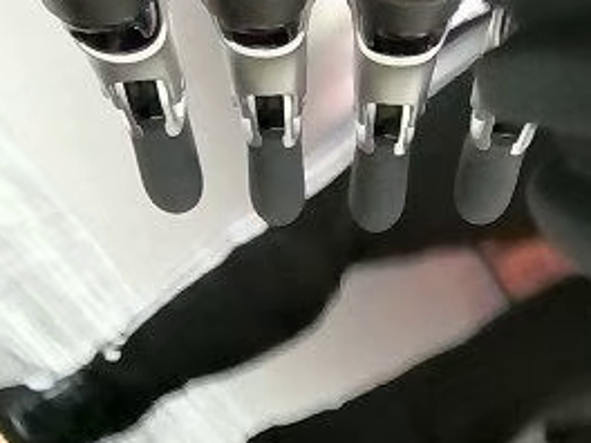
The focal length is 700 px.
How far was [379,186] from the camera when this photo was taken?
184 mm

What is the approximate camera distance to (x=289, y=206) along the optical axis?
20.6 centimetres

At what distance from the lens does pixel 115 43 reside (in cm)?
13.3

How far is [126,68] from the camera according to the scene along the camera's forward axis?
13.8 cm

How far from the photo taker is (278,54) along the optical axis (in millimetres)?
151

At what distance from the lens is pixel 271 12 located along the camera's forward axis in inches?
5.47

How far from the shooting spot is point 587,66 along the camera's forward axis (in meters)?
0.067
